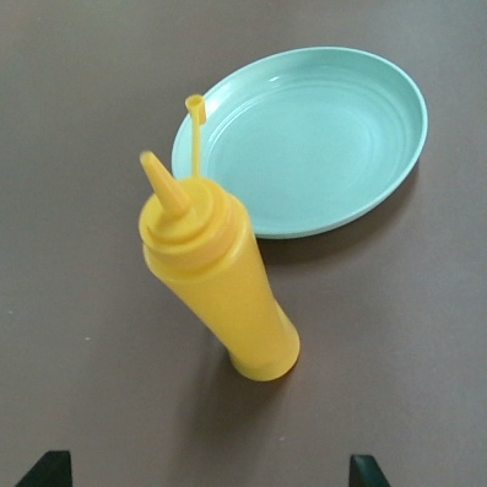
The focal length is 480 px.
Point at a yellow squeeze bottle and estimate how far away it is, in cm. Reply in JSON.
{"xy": [215, 285], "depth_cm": 19.5}
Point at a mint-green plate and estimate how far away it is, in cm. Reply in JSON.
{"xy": [310, 138], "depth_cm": 38.7}
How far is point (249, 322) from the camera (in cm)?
23.3
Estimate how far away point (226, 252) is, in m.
0.190
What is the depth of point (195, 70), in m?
0.480
